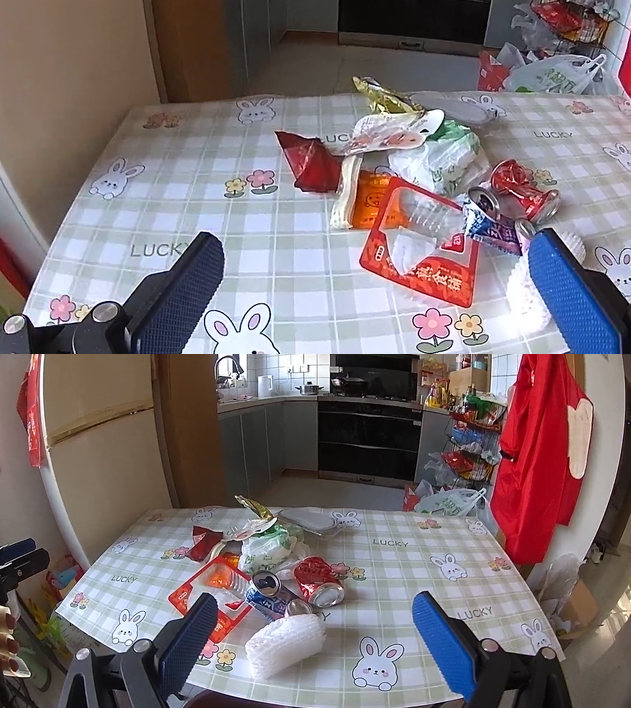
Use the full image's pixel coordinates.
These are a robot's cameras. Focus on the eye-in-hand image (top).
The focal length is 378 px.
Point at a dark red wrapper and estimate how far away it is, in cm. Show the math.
Pixel: (312, 162)
Edges: (290, 167), (330, 152)
Apparent size = sqrt((330 - 290)^2 + (167 - 152)^2) = 43 px
True size ≈ 6.4 cm
Distance = focal length * true size / apparent size = 378 * 6.4 / 43 = 56.3 cm
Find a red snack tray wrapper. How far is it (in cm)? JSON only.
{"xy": [419, 245], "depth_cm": 43.4}
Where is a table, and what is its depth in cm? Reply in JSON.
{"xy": [180, 201], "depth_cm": 47.7}
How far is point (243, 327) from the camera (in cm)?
33.6
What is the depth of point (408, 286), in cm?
34.4
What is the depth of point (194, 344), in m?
0.31
